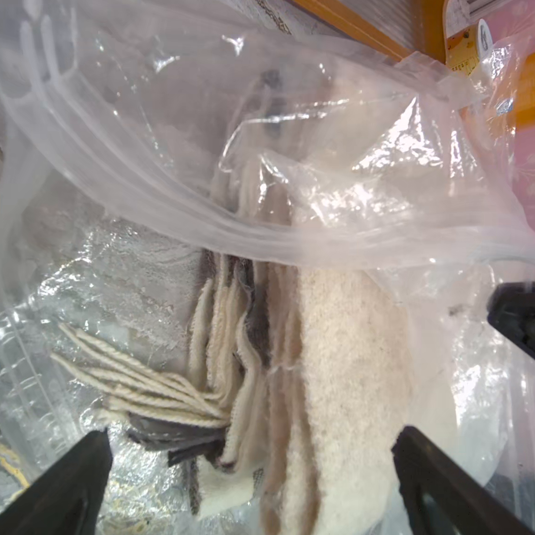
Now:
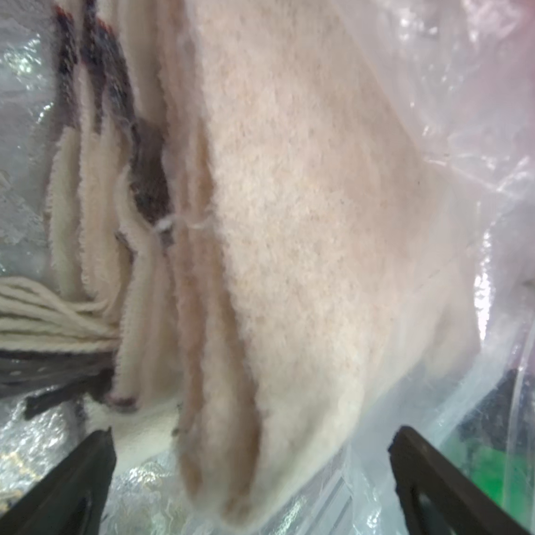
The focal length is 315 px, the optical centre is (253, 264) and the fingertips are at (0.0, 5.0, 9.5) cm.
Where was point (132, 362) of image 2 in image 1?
[236, 440]
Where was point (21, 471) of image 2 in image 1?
[155, 500]
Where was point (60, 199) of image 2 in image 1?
[199, 324]
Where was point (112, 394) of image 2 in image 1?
[221, 459]
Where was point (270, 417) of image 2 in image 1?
[326, 496]
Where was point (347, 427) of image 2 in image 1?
[377, 511]
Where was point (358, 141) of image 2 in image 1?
[394, 302]
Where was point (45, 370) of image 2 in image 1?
[180, 434]
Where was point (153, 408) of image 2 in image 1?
[244, 472]
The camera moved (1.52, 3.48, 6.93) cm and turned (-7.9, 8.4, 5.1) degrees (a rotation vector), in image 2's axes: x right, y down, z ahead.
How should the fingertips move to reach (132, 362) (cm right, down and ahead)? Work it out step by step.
Match in image 1: (236, 440)
Lens distortion: small
With the camera's turn undone = (236, 440) rotated by (7.9, -8.4, -5.1) degrees = (205, 392)
Shift in x = 205 − 132 = 73 px
Pixels from centre = 205 − 253 = -48 px
Depth = (focal length × move right − pixels from centre × move ahead) / shift = (315 × 1.52 − (-48) × 6.93) / 73 = (478.8 − (-332.64)) / 73 = 811.44 / 73 = 11.1 cm
Right of the camera ≈ -4.3 cm
Down from the camera ≈ 3.2 cm
Offset = (right, down, depth) − fingertips = (-4.3, 3.2, 11.1) − (0.0, 5.0, 9.5) = (-4.3, -1.8, 1.6) cm
Between the fingers? no
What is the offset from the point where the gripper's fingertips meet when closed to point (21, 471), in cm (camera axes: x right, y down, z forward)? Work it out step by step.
Match in image 1: (155, 500)
Lens distortion: small
With the camera's turn undone = (155, 500) rotated by (7.9, -8.4, -5.1) degrees = (132, 457)
Shift in x = 132 − 21 = 111 px
Pixels from centre = 132 − 253 = -121 px
Depth = (focal length × move right − pixels from centre × move ahead) / shift = (315 × 1.52 − (-121) × 6.93) / 111 = (478.8 − (-838.53)) / 111 = 1317.33 / 111 = 11.9 cm
Right of the camera ≈ -8.8 cm
Down from the camera ≈ 7.4 cm
Offset = (right, down, depth) − fingertips = (-8.8, 7.4, 11.9) − (0.0, 5.0, 9.5) = (-8.8, 2.4, 2.4) cm
Between the fingers? no
